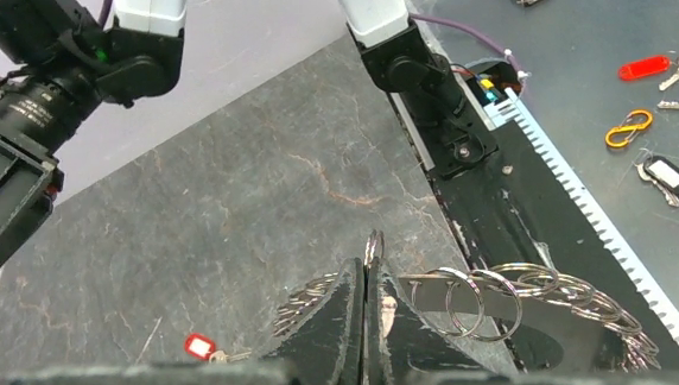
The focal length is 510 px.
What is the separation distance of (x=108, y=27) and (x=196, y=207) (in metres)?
0.324

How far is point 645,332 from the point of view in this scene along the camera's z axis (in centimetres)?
37.8

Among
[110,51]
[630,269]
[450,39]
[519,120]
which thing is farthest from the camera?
[450,39]

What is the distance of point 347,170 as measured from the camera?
2.096ft

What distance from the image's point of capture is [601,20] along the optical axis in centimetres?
58.1

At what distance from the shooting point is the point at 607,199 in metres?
0.455

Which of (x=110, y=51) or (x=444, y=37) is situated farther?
(x=444, y=37)

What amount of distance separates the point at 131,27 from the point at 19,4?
80 millimetres

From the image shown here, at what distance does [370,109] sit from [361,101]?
26 millimetres

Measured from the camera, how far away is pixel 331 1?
81.5 centimetres

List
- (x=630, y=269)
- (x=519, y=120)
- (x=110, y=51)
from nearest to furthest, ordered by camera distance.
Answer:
(x=630, y=269) → (x=110, y=51) → (x=519, y=120)

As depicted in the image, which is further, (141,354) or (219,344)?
(141,354)

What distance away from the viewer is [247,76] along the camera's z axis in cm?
86.5

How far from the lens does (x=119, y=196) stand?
0.849 metres

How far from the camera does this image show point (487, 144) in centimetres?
54.8

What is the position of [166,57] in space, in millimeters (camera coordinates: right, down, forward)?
(-149, -117, 457)

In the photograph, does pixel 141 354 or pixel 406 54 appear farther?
pixel 141 354

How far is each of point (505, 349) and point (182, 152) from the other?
23.71 inches

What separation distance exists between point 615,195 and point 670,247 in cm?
6.8

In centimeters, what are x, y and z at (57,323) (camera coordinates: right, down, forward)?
(-39.2, 18.3, 73.4)

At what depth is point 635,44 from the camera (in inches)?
21.20

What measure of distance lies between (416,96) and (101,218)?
1.832 ft

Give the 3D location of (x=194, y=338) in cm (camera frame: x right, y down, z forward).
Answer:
(-16.2, 16.3, 58.1)
